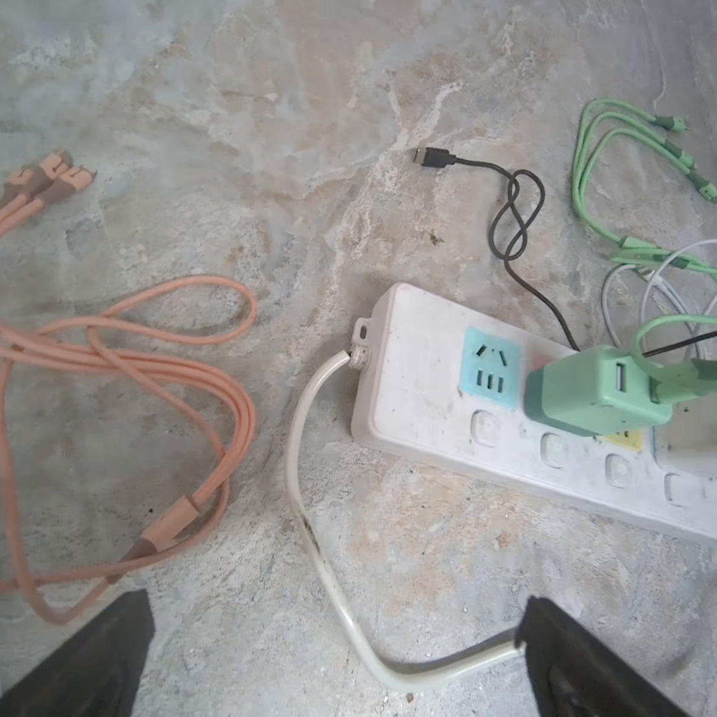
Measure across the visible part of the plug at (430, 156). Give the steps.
Physical size ~ 2.9 cm
Endpoints: (413, 155), (457, 159)
Apparent size = sqrt((457 - 413)**2 + (159 - 155)**2) = 44 px
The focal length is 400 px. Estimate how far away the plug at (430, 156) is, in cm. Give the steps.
Depth = focal length * physical size / apparent size = 400 * 2.9 / 44 = 26.4 cm
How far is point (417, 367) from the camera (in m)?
0.198
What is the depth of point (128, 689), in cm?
8.2
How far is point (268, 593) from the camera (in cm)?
18.4
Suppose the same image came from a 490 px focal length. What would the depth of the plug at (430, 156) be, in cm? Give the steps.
Depth = focal length * physical size / apparent size = 490 * 2.9 / 44 = 32.3 cm
